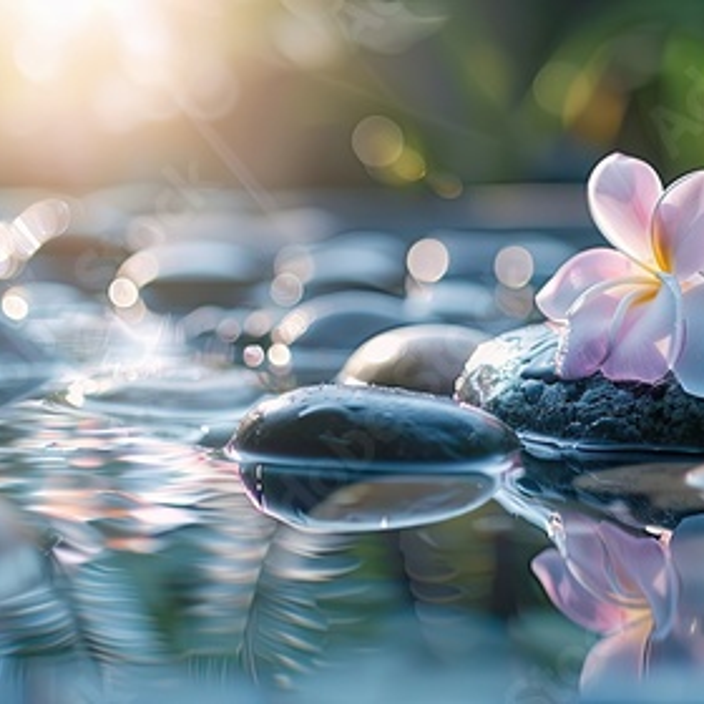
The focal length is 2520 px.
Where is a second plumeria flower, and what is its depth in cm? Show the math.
Position in the image: (637, 270)
Edges: (579, 378), (695, 172)
Size in pixels = sqrt((695 - 579)^2 + (378 - 172)^2) = 236 px
Physical size: about 7.3 cm
Depth = focal length * physical size / size in pixels = 2520 * 7.3 / 236 = 77.9 cm
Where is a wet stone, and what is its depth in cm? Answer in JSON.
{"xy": [682, 416], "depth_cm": 78.4}
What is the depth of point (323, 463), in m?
0.750
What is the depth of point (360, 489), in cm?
72.9
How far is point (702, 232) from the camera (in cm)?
76.4
